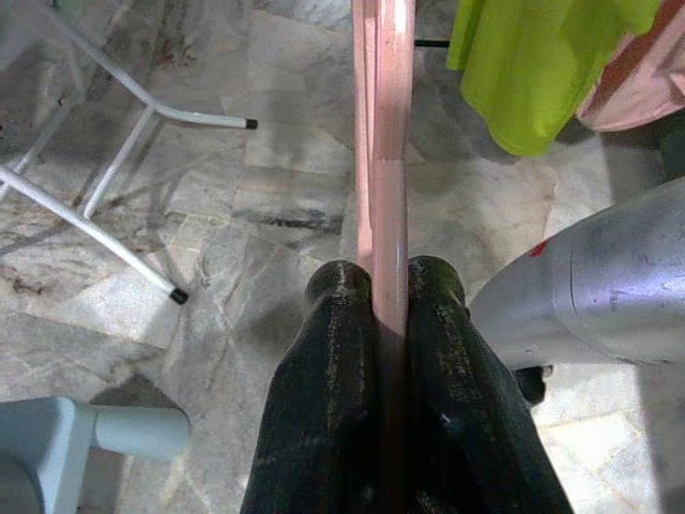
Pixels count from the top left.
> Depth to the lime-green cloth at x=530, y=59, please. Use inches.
29.0
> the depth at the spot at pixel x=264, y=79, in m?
1.146
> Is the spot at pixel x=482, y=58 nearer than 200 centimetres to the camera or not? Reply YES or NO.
YES.
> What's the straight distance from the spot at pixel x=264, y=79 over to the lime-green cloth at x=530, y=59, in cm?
68.0
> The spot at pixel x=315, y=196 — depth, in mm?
948
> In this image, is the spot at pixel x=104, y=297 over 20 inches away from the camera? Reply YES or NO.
YES.
